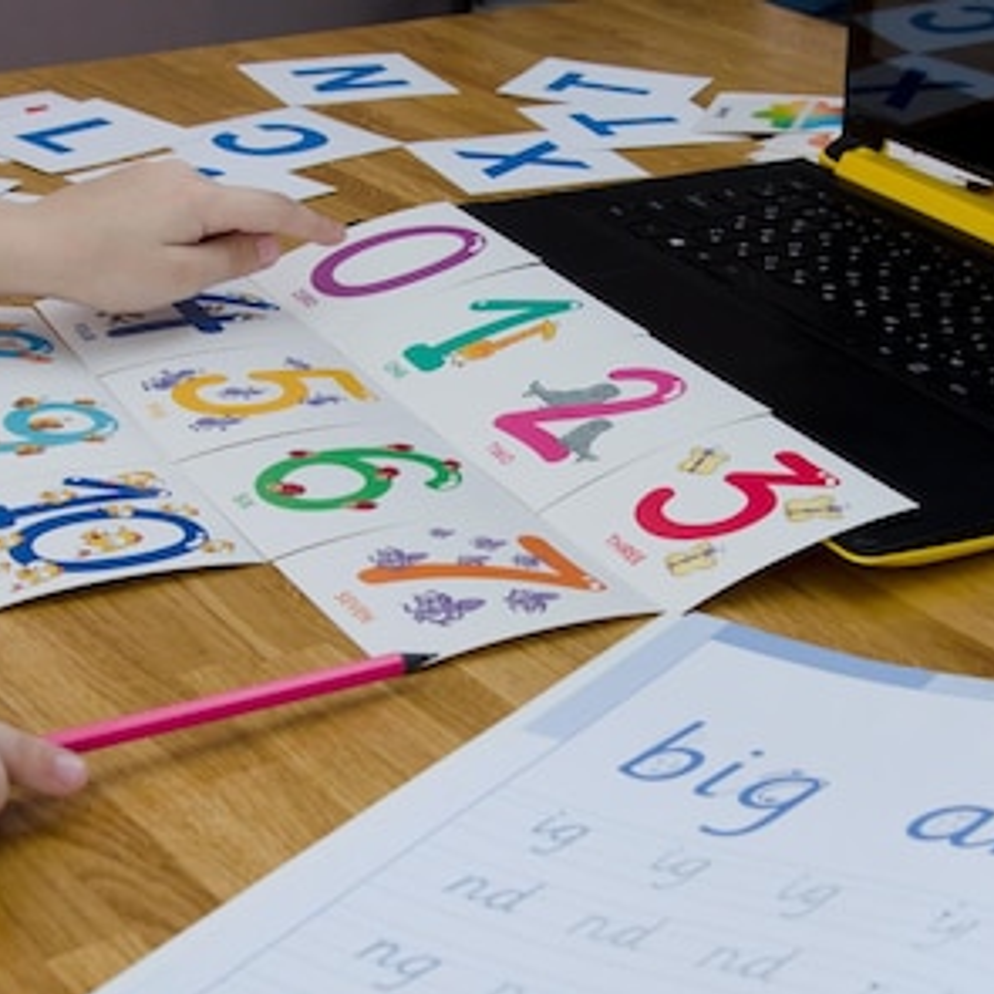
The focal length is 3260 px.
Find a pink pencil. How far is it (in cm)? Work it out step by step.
Location: (237, 702)
Opposite edges: (52, 739), (436, 658)
Size in the image = √((436 - 52)² + (739 - 658)²) = 392 px
True size ≈ 10.9 cm
Depth = focal length · true size / size in the image = 3260 · 10.9 / 392 = 90.6 cm
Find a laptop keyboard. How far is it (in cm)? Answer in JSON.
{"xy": [955, 318], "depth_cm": 113.4}
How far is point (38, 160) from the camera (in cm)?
133.8
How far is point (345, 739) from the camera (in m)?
0.920
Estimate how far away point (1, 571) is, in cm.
98.5
